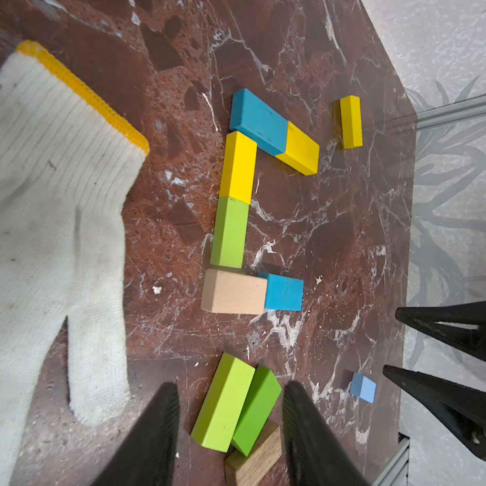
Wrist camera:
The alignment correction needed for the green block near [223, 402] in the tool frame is 6 millimetres to the left and 105 millimetres down.
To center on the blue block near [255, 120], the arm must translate right.
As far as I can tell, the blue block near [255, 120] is 225 millimetres from the camera.
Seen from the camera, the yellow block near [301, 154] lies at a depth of 275 millimetres.
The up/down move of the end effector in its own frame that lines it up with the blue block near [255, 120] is 70 millimetres up.
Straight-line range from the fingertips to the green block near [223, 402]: 126 millimetres.
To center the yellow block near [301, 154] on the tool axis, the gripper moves 72 millimetres to the right and 37 millimetres up.
